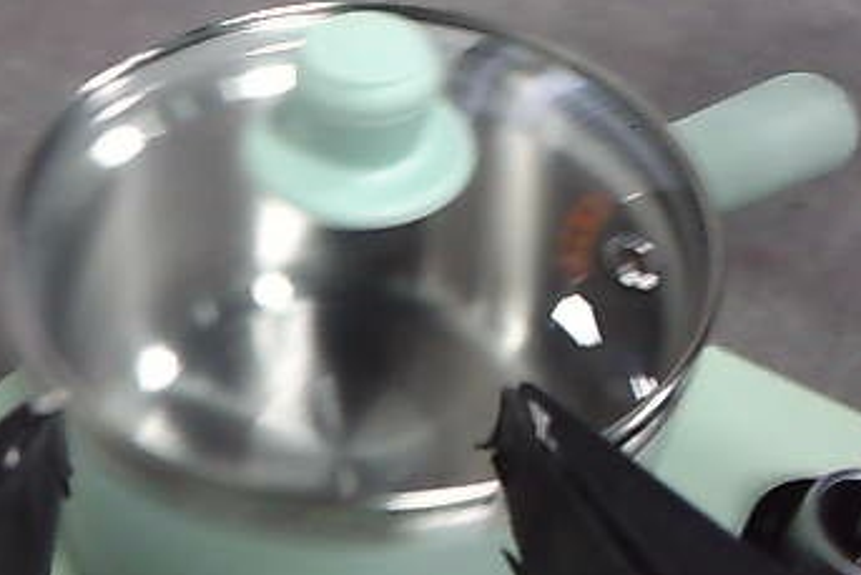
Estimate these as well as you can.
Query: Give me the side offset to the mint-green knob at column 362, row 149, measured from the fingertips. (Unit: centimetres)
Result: Right 1.6 cm.
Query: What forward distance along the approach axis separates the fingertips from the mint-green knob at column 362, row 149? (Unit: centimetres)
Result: About 10.5 cm.
